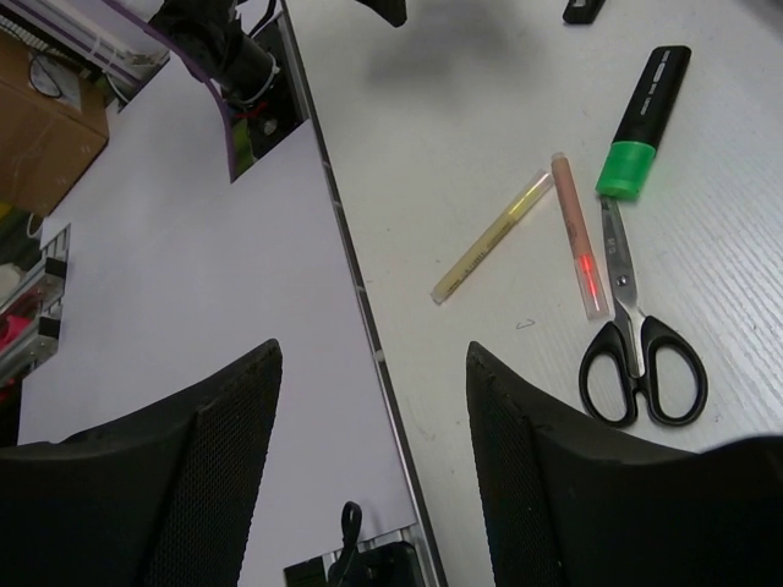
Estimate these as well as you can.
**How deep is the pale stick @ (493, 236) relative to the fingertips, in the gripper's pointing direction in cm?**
17.0 centimetres.

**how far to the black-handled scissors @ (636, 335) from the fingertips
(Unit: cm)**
19.3 centimetres.

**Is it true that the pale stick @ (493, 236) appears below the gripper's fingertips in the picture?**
Nope.

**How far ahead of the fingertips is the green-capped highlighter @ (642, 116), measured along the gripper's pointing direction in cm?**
19.7 centimetres.

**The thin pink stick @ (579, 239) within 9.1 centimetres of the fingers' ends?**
Nope.

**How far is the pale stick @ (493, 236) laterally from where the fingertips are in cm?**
Right: 7.7 centimetres.

